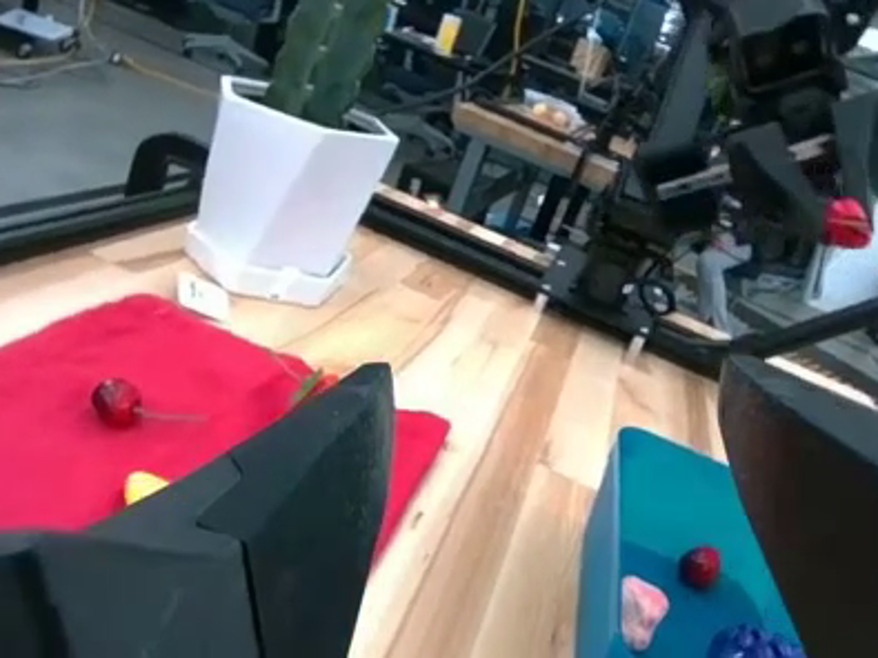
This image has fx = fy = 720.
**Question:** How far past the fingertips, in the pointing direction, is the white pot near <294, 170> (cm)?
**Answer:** 40.6 cm forward.

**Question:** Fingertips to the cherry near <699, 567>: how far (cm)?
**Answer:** About 35.8 cm.

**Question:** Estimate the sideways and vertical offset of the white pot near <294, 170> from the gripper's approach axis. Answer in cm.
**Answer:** It's 14.9 cm to the left and 5.6 cm down in the gripper's frame.

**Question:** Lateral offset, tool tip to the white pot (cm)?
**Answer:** Estimate: 14.9 cm to the left.

